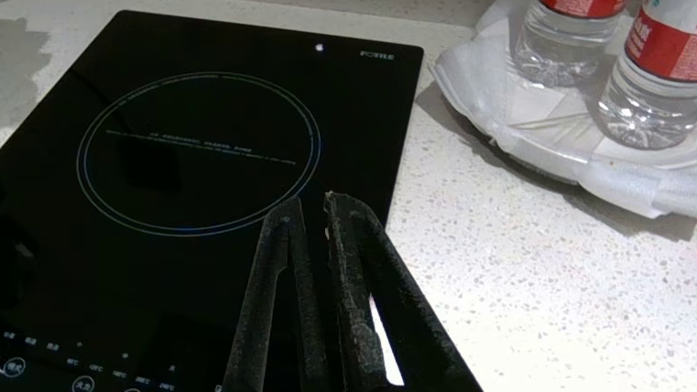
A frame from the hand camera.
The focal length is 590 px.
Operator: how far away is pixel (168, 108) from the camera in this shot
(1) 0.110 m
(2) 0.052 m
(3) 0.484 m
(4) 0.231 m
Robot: (3) 0.484 m
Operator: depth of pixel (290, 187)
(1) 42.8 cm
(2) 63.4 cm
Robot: (1) 42.8 cm
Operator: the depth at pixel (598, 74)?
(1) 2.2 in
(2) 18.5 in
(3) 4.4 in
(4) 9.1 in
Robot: (2) 18.5 in
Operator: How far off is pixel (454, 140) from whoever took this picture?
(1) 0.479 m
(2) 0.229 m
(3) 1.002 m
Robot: (1) 0.479 m
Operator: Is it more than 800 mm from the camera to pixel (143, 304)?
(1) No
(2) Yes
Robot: (1) No
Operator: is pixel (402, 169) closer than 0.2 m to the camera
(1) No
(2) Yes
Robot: (1) No
